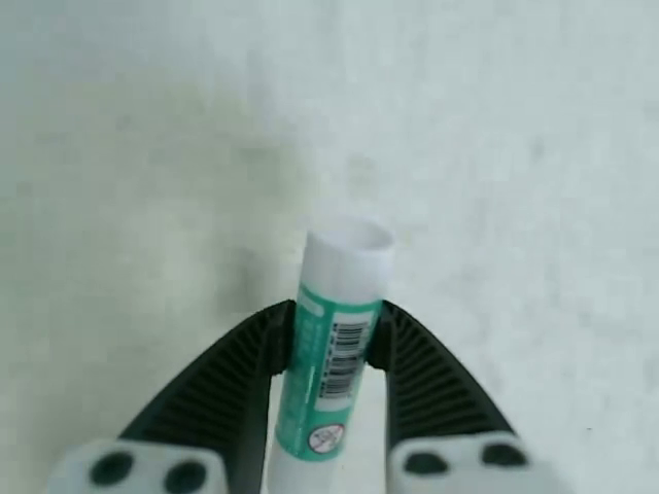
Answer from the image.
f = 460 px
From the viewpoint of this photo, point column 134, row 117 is seventeen centimetres away.
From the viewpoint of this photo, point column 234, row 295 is nineteen centimetres away.
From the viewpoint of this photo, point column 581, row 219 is seventeen centimetres away.
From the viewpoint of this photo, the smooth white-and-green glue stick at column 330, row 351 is twelve centimetres away.
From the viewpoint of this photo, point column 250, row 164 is seventeen centimetres away.
